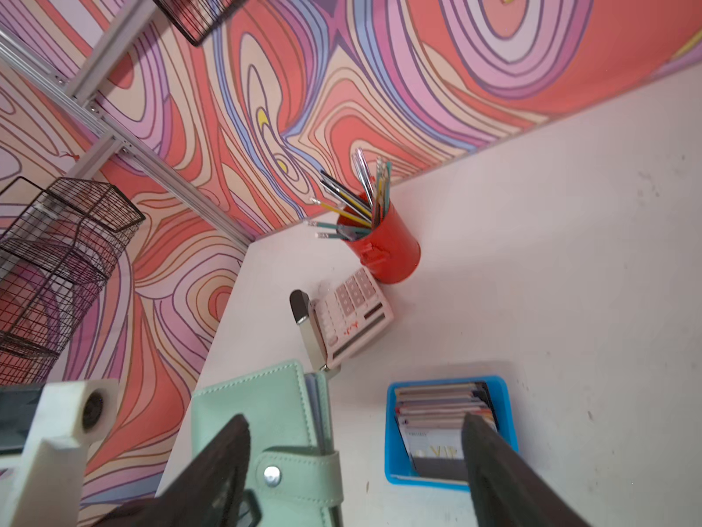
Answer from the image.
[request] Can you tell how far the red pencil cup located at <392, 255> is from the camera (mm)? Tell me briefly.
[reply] Looks like 437 millimetres.
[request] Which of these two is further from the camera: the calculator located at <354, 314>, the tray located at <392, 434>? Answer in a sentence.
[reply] The calculator is the more distant one.
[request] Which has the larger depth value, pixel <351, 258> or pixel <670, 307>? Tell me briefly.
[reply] Looks like pixel <351, 258>.
